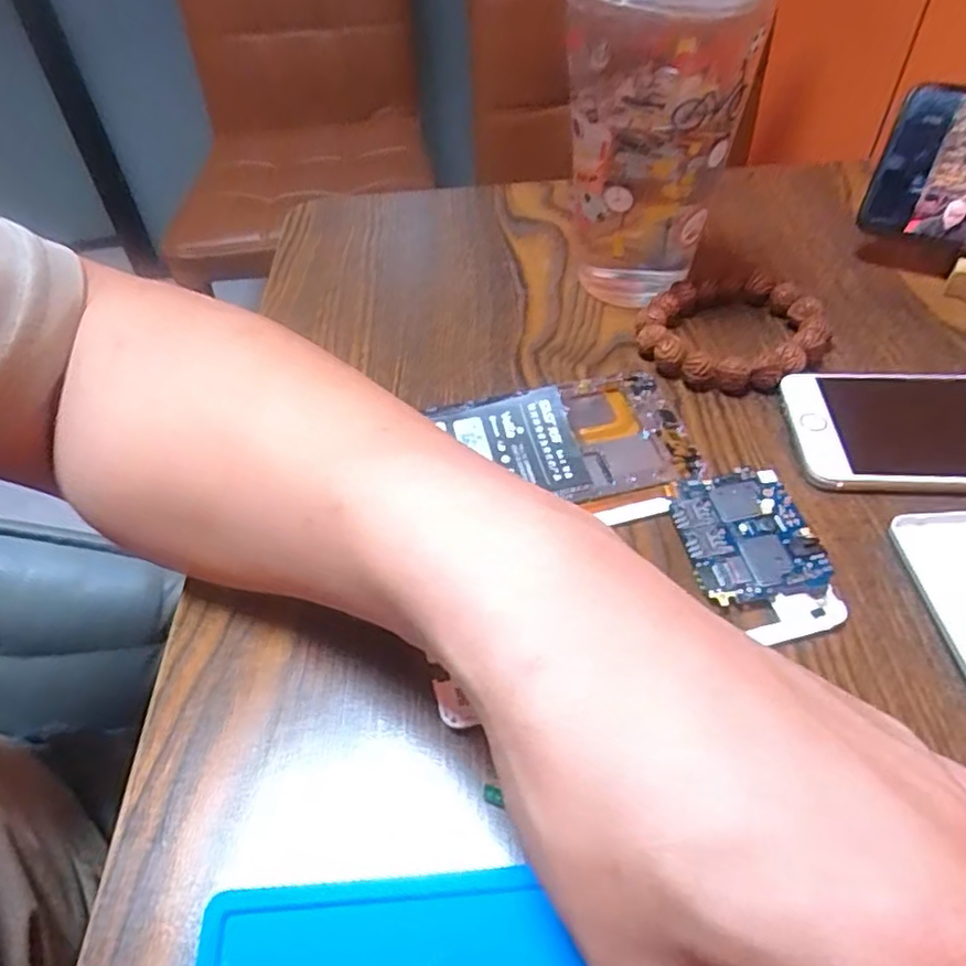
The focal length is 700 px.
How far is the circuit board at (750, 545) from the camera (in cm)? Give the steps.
Edges: (719, 475), (771, 602)
Actual size ≈ 5.1 cm
Apparent size = √((771 - 719)² + (602 - 475)²) = 137 px
Distance from the camera = focal length · actual size / apparent size = 700 · 5.1 / 137 = 26.1 cm
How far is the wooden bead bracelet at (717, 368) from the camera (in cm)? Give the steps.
Edges: (637, 347), (830, 326)
Actual size ≈ 9.4 cm
Apparent size = √((830 - 637)² + (347 - 326)²) = 194 px
Distance from the camera = focal length · actual size / apparent size = 700 · 9.4 / 194 = 33.9 cm
